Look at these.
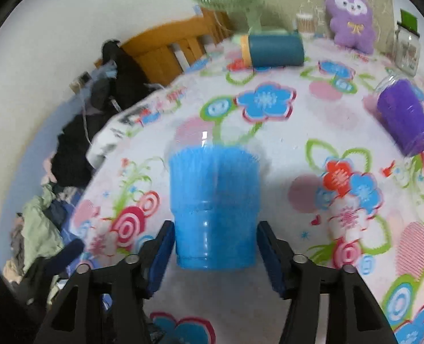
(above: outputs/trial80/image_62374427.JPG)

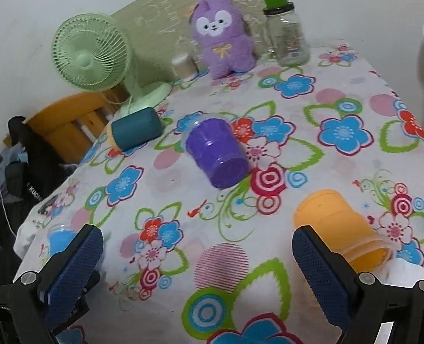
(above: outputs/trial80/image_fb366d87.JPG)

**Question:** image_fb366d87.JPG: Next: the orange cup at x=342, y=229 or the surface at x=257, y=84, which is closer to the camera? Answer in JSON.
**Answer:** {"result": "orange cup at x=342, y=229"}

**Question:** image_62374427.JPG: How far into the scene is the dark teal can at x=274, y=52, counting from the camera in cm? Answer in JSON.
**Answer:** {"result_cm": 23.6}

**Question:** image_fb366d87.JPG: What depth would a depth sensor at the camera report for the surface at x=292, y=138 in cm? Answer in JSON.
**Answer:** {"result_cm": 32.2}

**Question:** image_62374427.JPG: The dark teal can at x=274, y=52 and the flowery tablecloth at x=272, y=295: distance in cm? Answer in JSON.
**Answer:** {"result_cm": 32.9}

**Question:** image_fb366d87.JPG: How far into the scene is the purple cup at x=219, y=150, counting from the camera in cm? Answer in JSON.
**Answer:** {"result_cm": 28.2}

